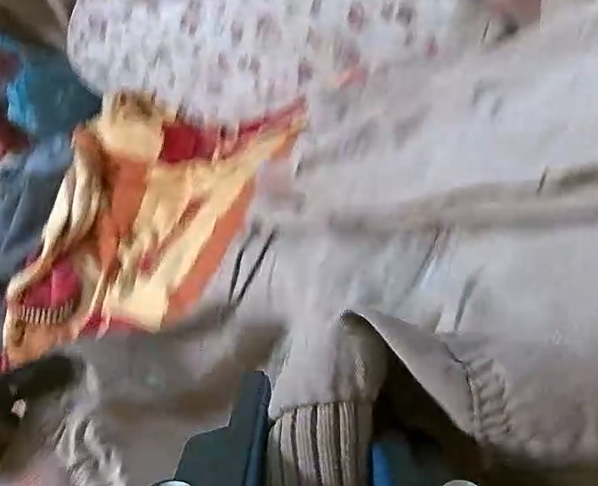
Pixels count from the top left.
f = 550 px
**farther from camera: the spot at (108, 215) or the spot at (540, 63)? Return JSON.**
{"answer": "spot at (108, 215)"}

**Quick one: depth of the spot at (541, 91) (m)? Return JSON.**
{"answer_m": 0.316}

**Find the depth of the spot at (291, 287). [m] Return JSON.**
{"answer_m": 0.397}

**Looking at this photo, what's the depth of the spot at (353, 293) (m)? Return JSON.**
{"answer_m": 0.338}

